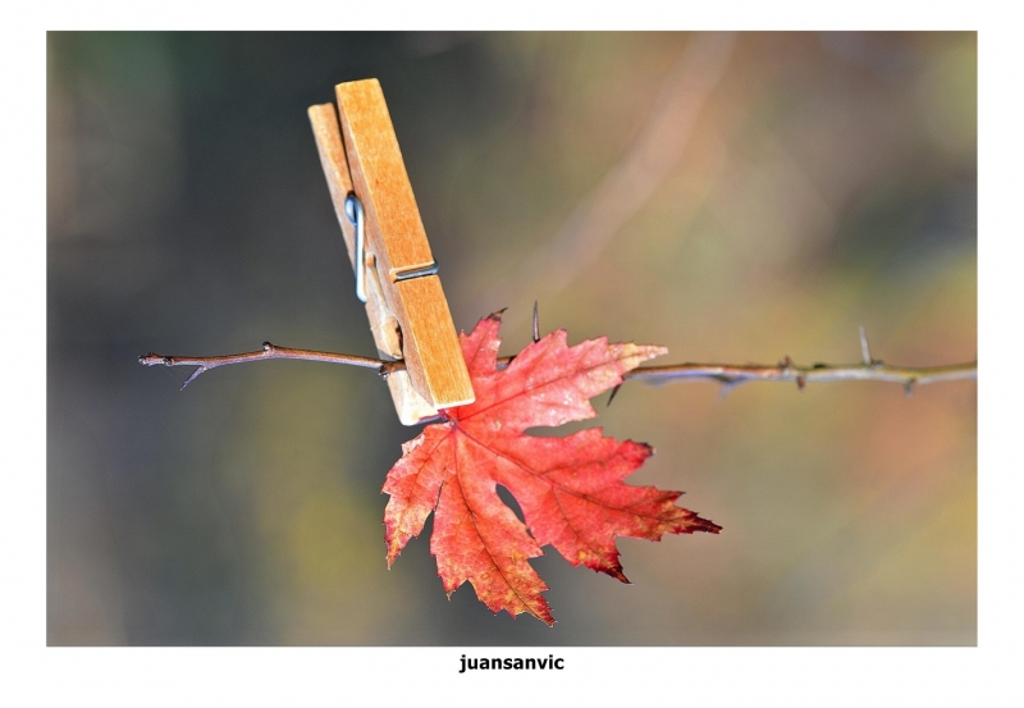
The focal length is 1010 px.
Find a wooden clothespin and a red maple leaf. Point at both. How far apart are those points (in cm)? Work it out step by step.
Wooden clothespin: at (391, 251), depth ~ 20.2 cm
Red maple leaf: at (530, 471), depth ~ 21.4 cm
Offset across the image ~ 5.3 cm
Depth offset = 21.4 - 20.2 = 1.2 cm
Straight-line distance = sqrt(offset across the image**2 + depth offset**2) = sqrt(5.3**2 + 1.2**2) = 5.4 cm
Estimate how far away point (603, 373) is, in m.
0.20
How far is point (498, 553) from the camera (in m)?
0.21
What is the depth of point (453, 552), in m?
0.21
